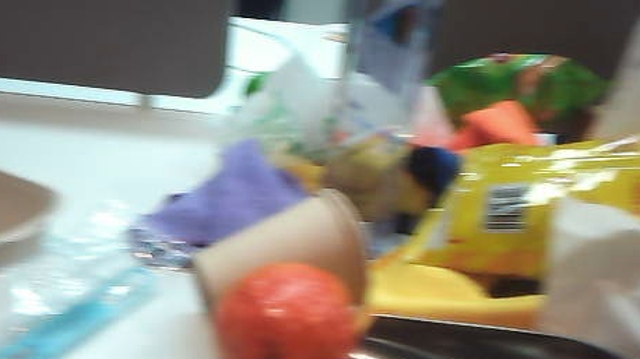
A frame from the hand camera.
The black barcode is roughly 24 mm across.
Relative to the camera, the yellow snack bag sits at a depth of 386 mm.
